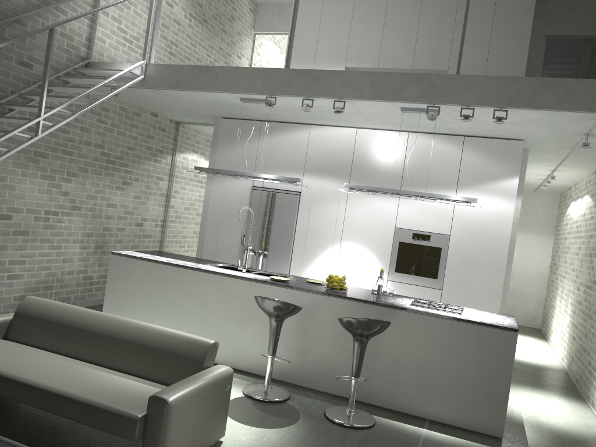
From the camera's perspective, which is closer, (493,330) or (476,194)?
(493,330)

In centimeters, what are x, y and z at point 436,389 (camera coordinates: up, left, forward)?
(-151, -126, 469)

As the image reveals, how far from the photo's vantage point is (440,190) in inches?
259

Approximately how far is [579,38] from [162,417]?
914 centimetres

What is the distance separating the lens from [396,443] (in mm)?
4114

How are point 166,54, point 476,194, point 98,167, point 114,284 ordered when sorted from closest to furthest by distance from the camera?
1. point 114,284
2. point 476,194
3. point 98,167
4. point 166,54

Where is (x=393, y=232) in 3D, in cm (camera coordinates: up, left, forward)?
(-12, -125, 678)

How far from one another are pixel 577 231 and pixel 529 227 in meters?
3.06

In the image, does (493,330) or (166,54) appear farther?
(166,54)

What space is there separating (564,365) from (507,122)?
436cm

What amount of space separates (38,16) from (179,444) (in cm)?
519

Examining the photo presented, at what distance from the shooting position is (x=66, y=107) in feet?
21.3

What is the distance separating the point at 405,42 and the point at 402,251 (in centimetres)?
418

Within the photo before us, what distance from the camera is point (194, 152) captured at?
28.2 feet

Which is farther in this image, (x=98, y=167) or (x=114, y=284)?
(x=98, y=167)

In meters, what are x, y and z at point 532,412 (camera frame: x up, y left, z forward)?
(-1.97, -2.45, 5.38)

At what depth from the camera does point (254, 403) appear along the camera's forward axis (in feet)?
14.9

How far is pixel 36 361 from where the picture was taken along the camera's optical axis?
363cm

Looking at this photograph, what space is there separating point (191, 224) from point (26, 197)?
2868mm

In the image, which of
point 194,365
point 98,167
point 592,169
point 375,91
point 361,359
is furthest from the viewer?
point 592,169

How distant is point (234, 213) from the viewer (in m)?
7.58

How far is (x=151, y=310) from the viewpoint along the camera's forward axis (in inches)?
227

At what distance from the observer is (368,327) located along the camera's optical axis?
4.28 metres
